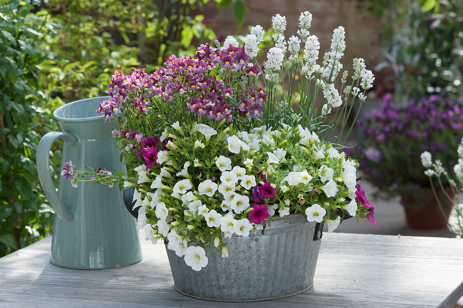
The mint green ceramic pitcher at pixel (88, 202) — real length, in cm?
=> Around 26.9 cm long.
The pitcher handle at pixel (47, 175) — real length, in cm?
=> Around 13.8 cm long.
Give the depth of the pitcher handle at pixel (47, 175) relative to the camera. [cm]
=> Looks like 113.3 cm.
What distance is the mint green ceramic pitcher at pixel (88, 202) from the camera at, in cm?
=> About 118.6 cm from the camera.
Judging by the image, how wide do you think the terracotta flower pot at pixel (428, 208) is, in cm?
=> Something like 18.5 cm.
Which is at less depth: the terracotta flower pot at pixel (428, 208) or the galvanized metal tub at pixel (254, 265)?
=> The galvanized metal tub is closer.
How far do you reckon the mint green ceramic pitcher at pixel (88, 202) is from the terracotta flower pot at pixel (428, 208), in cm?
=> It comes to 189.2 cm.
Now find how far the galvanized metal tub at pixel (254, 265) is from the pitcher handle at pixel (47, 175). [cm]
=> 35.1 cm or so.
